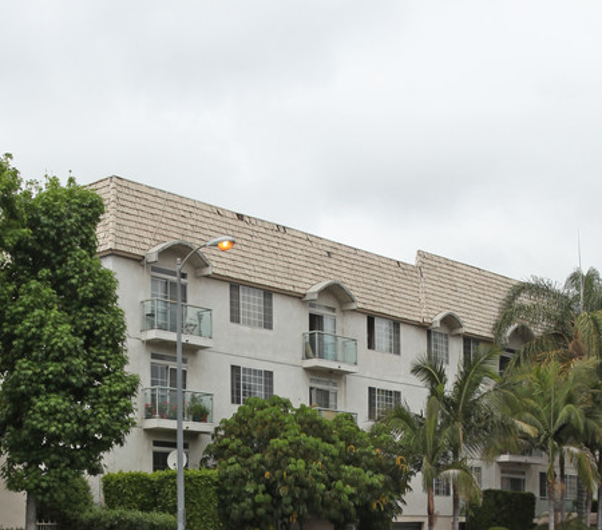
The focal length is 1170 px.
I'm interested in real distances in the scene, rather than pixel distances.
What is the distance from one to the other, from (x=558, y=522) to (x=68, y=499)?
23.9m

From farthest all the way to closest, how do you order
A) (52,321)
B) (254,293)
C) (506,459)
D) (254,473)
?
(506,459) → (254,293) → (254,473) → (52,321)

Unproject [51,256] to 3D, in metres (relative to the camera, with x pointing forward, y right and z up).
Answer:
(30.57, -6.56, 0.23)

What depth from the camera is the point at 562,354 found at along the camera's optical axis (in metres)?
47.4

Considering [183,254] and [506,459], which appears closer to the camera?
[183,254]

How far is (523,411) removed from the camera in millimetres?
42406

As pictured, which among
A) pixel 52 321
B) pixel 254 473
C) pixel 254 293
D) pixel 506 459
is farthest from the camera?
pixel 506 459

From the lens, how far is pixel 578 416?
140ft

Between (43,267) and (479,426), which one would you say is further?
(479,426)

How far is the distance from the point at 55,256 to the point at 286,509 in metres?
10.8

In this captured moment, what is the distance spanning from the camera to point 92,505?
33.3 metres

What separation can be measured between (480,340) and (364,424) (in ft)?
31.3

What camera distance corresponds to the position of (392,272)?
48.2m

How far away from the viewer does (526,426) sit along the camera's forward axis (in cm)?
4176

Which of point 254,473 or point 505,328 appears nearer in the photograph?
point 254,473

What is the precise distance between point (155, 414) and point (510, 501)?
64.2 feet

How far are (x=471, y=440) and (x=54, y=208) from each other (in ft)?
54.9

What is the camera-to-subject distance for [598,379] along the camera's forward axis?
45.9 metres

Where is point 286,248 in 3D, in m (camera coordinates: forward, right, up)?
(43.34, -0.52, 0.61)

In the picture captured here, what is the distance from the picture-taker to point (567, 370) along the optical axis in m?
46.9

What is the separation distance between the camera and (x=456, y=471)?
1502 inches

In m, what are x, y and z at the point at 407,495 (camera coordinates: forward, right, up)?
(46.40, 4.20, -9.13)

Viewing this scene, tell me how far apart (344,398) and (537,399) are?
7111 mm
